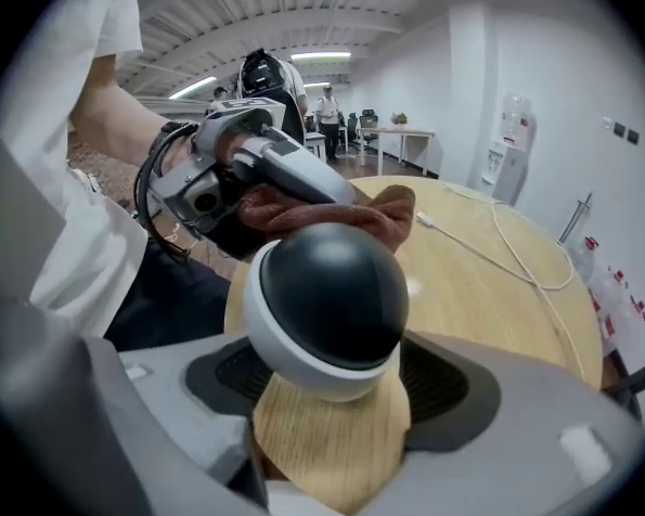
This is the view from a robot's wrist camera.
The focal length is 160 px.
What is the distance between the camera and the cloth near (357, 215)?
9.4 centimetres
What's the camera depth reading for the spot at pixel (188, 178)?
9.6 centimetres
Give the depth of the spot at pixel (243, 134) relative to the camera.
11.2 centimetres
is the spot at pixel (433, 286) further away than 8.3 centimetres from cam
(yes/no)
yes
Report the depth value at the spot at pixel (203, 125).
9.7 centimetres
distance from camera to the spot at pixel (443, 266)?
15.6 centimetres
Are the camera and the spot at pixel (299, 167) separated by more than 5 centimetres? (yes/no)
yes
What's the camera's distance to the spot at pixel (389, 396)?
8.9 centimetres
